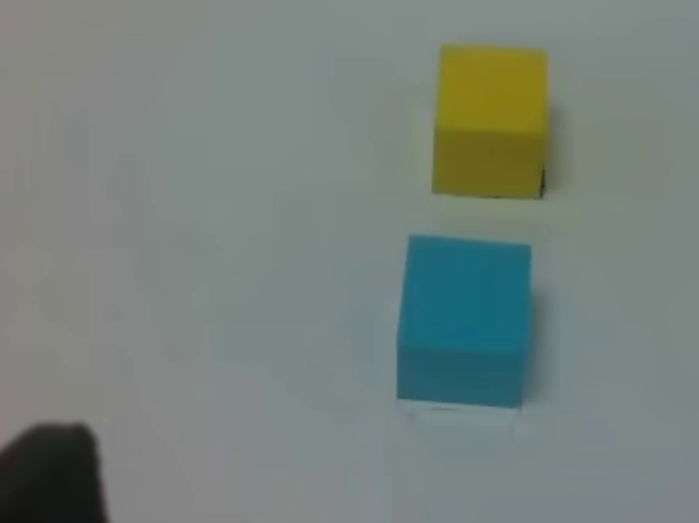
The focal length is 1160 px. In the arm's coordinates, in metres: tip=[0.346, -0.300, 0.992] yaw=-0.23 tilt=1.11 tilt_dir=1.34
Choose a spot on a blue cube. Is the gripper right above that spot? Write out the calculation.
Blue cube: at (466, 319)
Where the gripper would land: below the picture
Error right in the picture ≈ 0.009 m
Error up in the picture ≈ 0.149 m
Picture right, in the arm's axes = (cos(yaw), sin(yaw)) = (cos(-0.23), sin(-0.23)) = (0.974, -0.228)
Picture up, in the arm's axes = (-sin(yaw), cos(yaw)) = (0.228, 0.974)
Move = error right * picture right + error up * picture up = 0.009 * (0.974, -0.228) + 0.149 * (0.228, 0.974) = (0.043, 0.143) m
Target = tip + move = (0.346, -0.300) + (0.043, 0.143) = (0.389, -0.157) m
Distance to move = sqrt(0.043^2 + 0.143^2) = 0.149 m
Lined up (within 0.02 m)? 0.149 >= 0.02, so no
